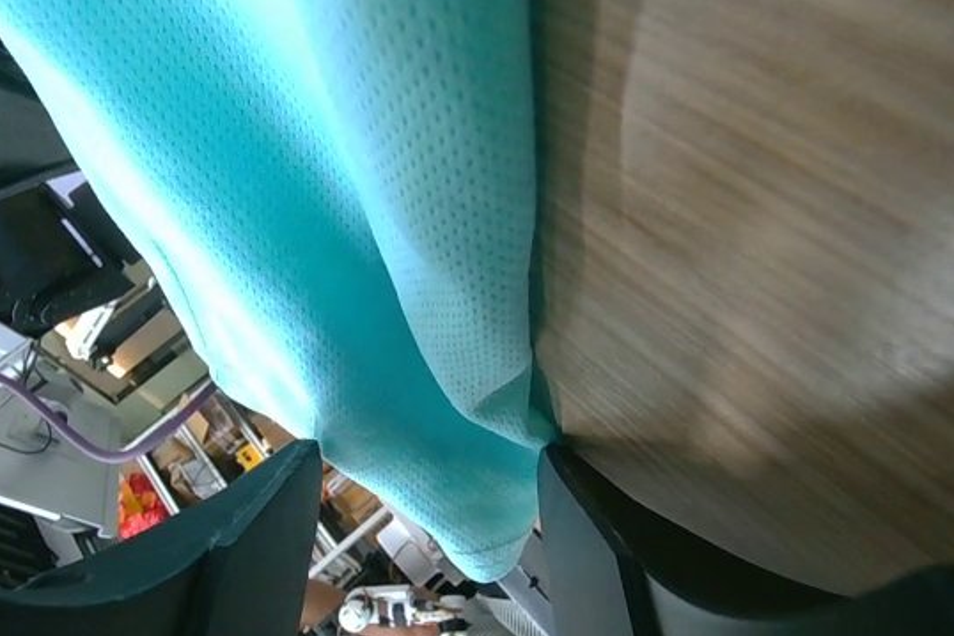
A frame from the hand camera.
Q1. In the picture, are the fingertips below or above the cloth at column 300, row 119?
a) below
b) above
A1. a) below

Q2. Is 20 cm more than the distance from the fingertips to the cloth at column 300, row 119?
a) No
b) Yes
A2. b) Yes

